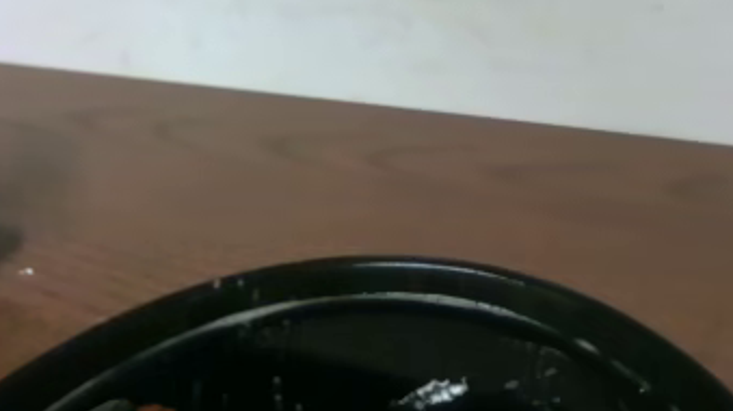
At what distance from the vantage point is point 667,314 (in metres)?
0.374

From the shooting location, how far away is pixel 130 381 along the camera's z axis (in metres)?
0.349

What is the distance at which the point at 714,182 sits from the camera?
505 mm

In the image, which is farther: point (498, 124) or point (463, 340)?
point (498, 124)

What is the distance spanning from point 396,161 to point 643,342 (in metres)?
0.280

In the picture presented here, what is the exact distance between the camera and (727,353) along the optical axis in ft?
1.126

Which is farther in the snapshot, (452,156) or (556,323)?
(452,156)

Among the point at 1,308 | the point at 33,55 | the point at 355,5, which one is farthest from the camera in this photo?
the point at 33,55

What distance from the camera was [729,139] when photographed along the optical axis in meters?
0.570

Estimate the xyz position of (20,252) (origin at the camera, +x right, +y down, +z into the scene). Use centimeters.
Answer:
(-21.3, 2.9, 48.0)

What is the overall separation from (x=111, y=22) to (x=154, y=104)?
0.416 feet

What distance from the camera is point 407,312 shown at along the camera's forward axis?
378mm

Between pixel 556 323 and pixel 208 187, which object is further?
pixel 208 187

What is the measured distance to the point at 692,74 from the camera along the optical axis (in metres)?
0.559

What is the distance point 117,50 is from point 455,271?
1.741ft

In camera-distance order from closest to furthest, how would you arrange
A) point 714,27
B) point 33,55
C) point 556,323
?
point 556,323, point 714,27, point 33,55

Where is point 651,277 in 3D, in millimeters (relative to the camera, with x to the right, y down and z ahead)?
(174, 44, 406)

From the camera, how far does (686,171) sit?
0.522 meters

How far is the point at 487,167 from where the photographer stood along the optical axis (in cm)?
54.7

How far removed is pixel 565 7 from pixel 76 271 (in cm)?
41.5

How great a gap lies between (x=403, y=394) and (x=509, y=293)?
0.083m

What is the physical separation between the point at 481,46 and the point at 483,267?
295 mm

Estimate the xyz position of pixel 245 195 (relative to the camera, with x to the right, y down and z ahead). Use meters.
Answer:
(-0.084, -0.007, 0.529)
